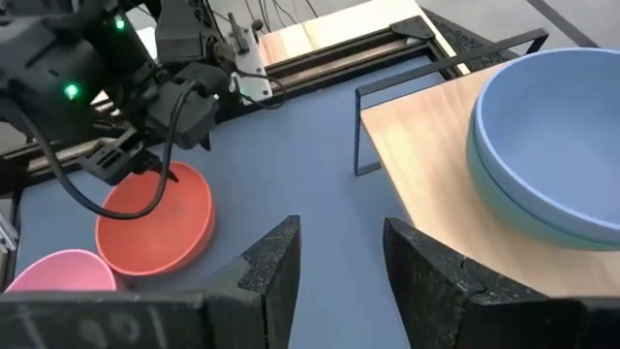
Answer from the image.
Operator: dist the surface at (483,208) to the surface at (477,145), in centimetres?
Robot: ~9.7 centimetres
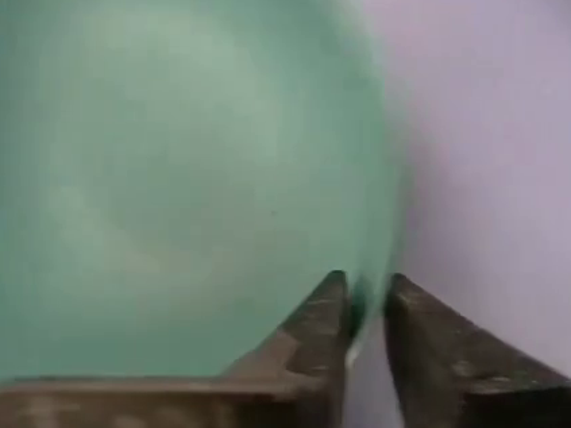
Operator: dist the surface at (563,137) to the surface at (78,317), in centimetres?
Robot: ~18.1 centimetres
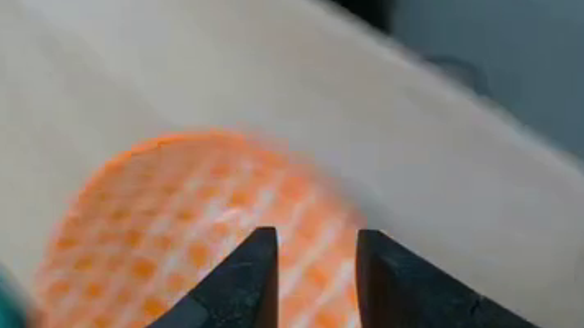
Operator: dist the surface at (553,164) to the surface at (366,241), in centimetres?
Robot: ~14.4 centimetres
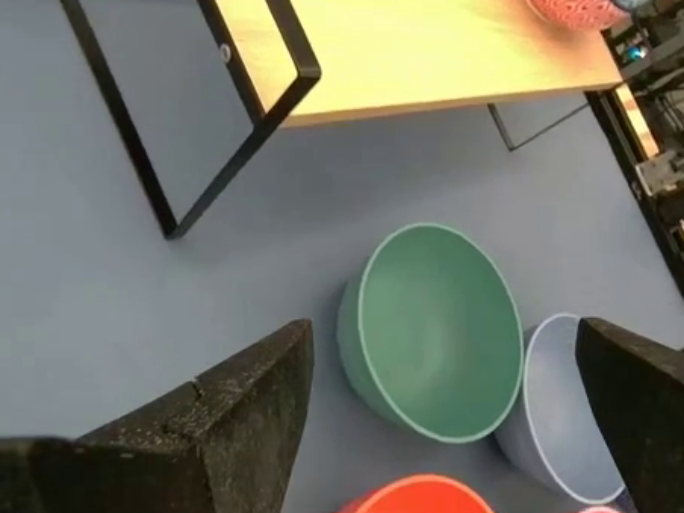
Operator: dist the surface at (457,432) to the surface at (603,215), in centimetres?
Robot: ~47.9 centimetres
